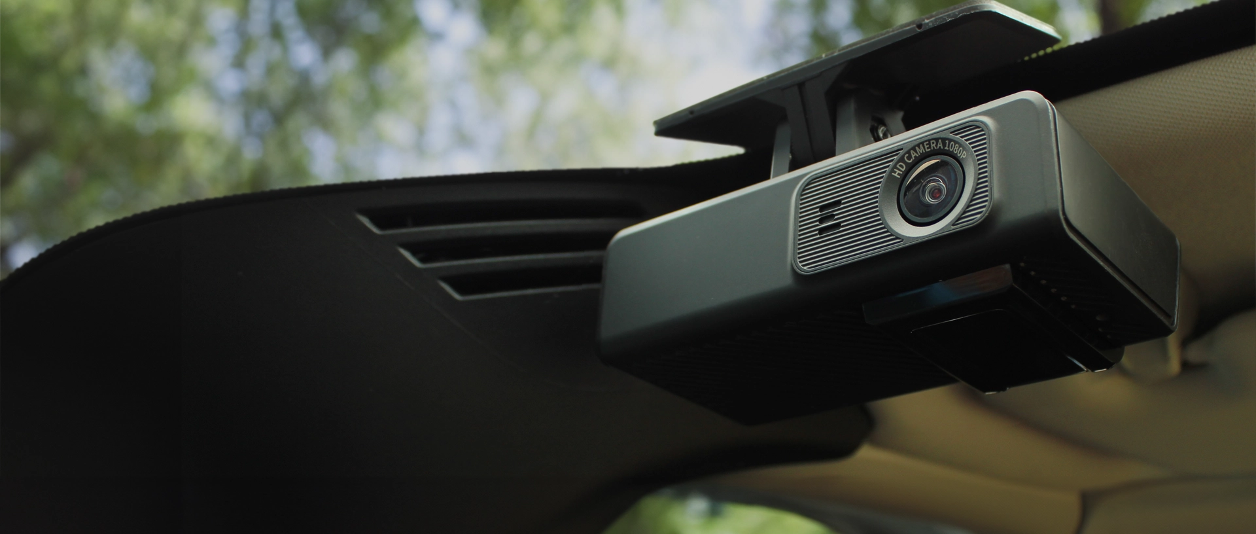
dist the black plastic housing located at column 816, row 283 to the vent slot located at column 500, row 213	3.9in
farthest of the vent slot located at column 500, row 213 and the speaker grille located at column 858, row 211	the vent slot
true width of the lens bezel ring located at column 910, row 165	0.8in
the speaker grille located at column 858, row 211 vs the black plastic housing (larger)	the black plastic housing
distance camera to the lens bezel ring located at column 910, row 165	10.0in
